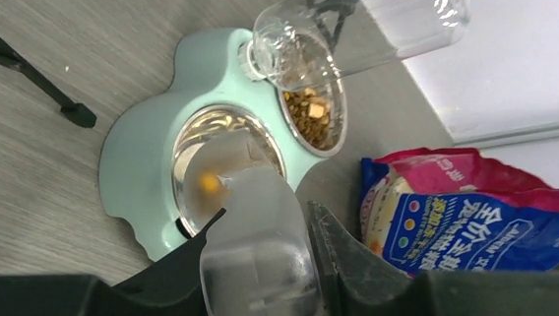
Estimate depth: the spot at x=326, y=270.
A. 181 mm
B. 87 mm
=> B
Of the spot at x=97, y=80 and the spot at x=458, y=262, which lies nearer to the camera?
A. the spot at x=97, y=80
B. the spot at x=458, y=262
=> A
So how far away from us is the spot at x=272, y=37 in this picture?
A. 1213 mm
B. 329 mm
C. 171 mm
D. 632 mm
=> B
Would the spot at x=294, y=176 be farther from the viewpoint than the spot at x=116, y=48?
A. No
B. Yes
=> B
distance from camera to the spot at x=537, y=270?
A. 364 mm
B. 1302 mm
C. 192 mm
D. 688 mm
=> A
how far the spot at x=458, y=262 from the spot at x=116, y=48
A. 366 mm
B. 176 mm
C. 763 mm
D. 1589 mm
=> A
